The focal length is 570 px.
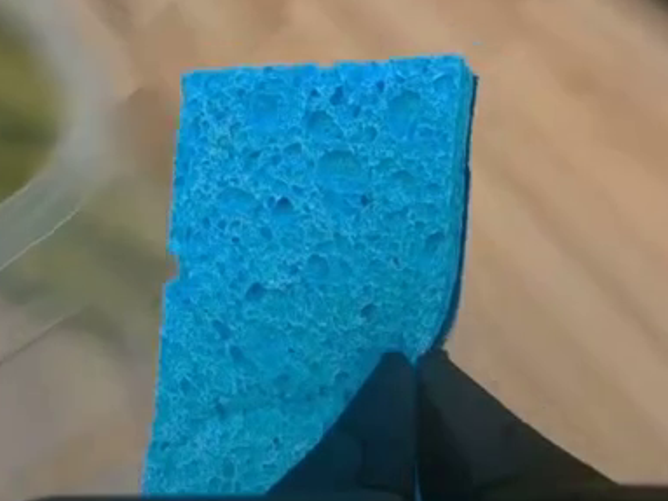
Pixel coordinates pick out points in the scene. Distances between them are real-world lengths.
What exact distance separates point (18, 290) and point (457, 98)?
306 mm

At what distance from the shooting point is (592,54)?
0.293 meters

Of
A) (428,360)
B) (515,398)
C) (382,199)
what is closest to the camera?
(428,360)

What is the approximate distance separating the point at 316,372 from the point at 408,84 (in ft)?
0.210

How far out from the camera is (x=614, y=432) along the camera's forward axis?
22.1 cm

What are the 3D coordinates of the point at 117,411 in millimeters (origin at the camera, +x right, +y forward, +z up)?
(-109, 286, -82)

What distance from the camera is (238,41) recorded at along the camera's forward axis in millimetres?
366

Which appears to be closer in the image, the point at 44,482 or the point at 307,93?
the point at 307,93

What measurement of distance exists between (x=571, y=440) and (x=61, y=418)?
249mm

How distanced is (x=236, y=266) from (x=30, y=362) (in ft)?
0.799

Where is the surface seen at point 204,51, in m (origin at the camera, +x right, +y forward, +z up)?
(-0.082, 0.369, 0.126)

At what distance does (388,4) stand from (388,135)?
255 mm

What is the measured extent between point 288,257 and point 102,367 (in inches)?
8.57

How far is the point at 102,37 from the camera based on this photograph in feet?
1.317

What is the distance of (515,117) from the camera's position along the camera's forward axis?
0.952ft

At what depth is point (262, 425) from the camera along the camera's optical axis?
11.6 cm

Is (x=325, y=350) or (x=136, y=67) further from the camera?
(x=136, y=67)

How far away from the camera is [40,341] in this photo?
1.035 feet

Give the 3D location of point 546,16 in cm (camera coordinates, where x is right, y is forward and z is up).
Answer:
(11.7, 31.0, 12.8)

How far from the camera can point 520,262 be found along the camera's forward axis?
260 mm

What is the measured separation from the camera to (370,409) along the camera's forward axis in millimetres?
77

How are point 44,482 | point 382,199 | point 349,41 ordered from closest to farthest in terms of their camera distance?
point 382,199
point 44,482
point 349,41

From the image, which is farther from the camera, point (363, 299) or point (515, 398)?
point (515, 398)
